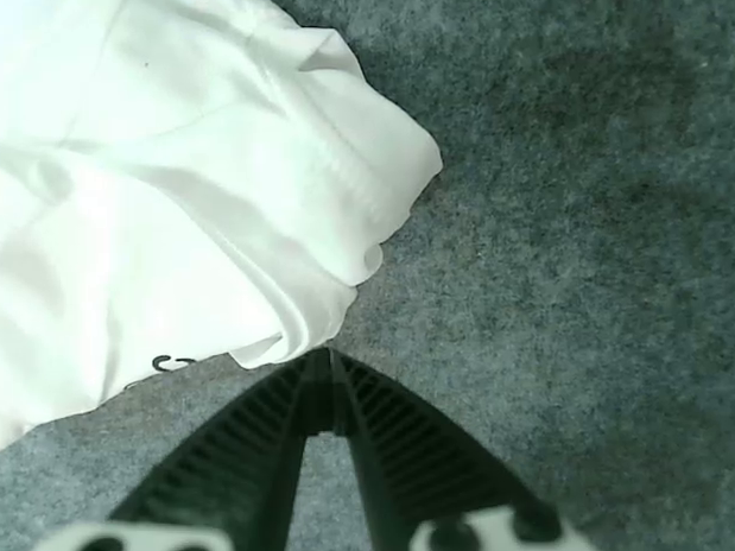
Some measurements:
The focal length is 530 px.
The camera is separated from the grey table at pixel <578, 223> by 7.7 inches.
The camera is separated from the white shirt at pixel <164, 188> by 6.0 inches.
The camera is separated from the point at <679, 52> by 7.0 inches.
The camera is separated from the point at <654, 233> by 7.7 inches.
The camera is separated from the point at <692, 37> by 6.9 inches.
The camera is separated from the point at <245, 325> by 6.5 inches.
